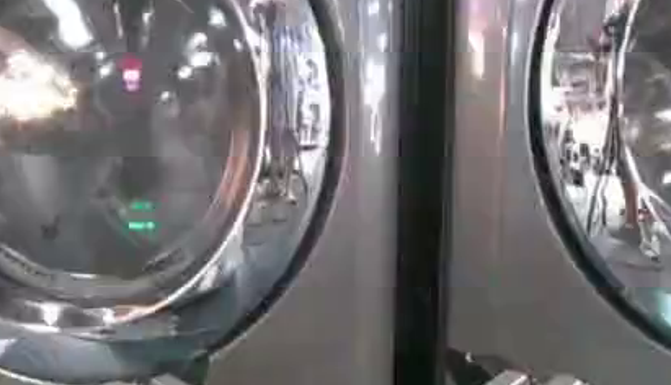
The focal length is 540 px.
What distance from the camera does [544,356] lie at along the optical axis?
53.3 centimetres

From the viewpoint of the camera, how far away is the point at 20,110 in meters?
0.57

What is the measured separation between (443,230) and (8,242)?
0.49m

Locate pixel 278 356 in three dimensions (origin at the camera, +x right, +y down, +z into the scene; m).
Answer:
(-0.062, 0.178, 0.574)

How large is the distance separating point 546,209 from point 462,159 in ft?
0.30

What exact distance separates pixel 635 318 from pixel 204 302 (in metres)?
0.43

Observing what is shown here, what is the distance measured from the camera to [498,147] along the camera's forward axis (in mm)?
530

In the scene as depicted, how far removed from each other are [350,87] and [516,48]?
0.520 feet

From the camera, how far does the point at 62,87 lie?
1.861 ft

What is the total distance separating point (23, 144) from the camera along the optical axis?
1.899 ft

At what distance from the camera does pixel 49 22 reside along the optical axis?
22.16 inches

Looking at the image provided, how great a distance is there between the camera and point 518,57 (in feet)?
1.71

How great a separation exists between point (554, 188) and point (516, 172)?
1.47 inches

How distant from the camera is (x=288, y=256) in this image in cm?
55.2

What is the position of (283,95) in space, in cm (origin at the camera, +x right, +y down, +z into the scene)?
(-5.2, -9.4, 53.6)

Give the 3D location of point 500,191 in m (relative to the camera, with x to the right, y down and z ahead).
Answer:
(0.158, 0.000, 0.531)

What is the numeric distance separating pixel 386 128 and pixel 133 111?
0.879 ft

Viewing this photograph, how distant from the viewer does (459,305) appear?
21.60 inches
